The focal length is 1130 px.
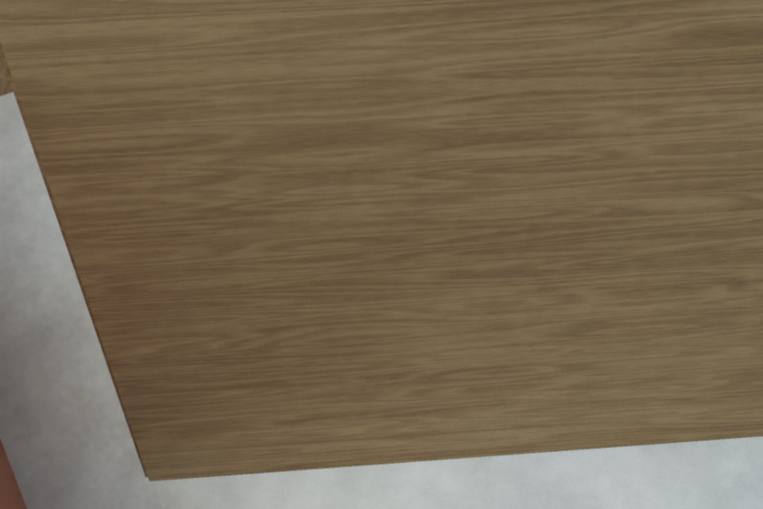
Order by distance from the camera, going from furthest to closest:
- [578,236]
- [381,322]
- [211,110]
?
[381,322]
[578,236]
[211,110]

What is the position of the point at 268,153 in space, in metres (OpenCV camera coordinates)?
(-0.055, -0.049, 0.546)

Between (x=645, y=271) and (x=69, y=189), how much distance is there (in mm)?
321

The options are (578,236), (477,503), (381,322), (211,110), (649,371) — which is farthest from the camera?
(477,503)

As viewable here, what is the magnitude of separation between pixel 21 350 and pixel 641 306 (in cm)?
47.0

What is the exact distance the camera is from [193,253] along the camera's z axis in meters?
0.60

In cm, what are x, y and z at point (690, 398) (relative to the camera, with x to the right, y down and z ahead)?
(20.9, 9.8, 76.3)

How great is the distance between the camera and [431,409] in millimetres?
746

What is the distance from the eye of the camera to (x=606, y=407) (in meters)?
0.76

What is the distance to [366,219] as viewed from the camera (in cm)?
59.0

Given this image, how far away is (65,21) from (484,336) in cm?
32.2

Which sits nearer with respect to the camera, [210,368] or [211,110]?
[211,110]

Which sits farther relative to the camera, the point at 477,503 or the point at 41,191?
the point at 41,191

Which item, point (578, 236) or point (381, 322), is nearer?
point (578, 236)

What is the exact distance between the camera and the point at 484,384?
0.73 metres

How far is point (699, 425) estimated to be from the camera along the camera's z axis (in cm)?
79.3

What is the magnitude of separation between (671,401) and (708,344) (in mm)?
67

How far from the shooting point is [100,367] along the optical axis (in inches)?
33.45

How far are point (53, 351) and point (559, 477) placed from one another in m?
0.39

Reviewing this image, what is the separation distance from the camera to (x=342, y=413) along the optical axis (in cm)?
74.0

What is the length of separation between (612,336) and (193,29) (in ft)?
1.12

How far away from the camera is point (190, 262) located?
1.990ft

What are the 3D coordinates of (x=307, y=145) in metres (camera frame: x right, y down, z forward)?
(-0.035, -0.052, 0.545)
